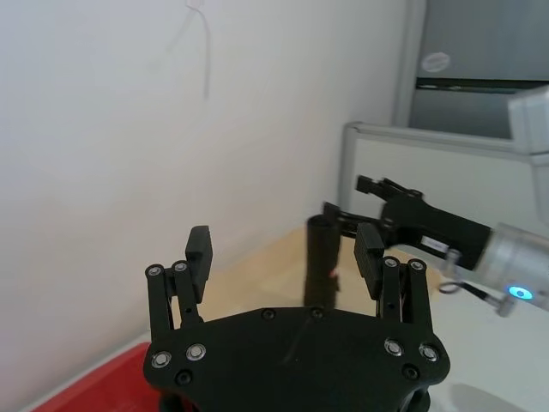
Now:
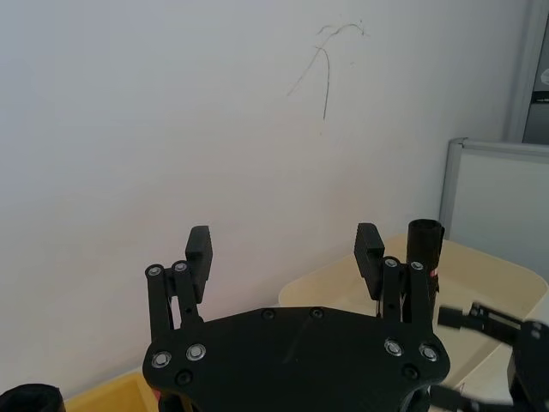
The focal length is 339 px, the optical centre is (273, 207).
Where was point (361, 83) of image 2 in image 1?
[250, 58]
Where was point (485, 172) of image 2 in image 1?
[379, 156]
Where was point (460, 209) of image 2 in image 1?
[357, 194]
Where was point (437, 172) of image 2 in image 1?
[335, 158]
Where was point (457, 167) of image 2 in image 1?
[353, 152]
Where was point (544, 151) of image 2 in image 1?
[429, 136]
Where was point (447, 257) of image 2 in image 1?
[347, 249]
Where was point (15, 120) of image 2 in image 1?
out of view
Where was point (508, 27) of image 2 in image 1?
[394, 13]
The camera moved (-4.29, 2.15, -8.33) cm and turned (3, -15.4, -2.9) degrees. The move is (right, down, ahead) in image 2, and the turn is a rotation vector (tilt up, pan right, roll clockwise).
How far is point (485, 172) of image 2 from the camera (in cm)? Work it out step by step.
In image 1: (379, 156)
Lens distortion: small
With the camera's turn undone = (379, 156) rotated by (-3, 15.4, 2.9) degrees = (492, 177)
Disparity in x = 492 - 485 = 7 px, too small to triangulate
Estimated depth: about 77.5 cm
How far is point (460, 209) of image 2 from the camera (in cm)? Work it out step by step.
In image 1: (357, 194)
Lens distortion: small
With the camera's turn undone = (357, 194) rotated by (-3, 15.4, 2.9) degrees = (463, 219)
Disparity in y = 219 - 209 = 10 px
Pixels from centre = 219 - 207 = 12 px
Depth = (focal length * move down - pixels from centre * move ahead) / disparity = (339 * 2.15 - 12 * (-8.33)) / 10 = (728.85 - (-99.96)) / 10 = 828.81 / 10 = 82.9 cm
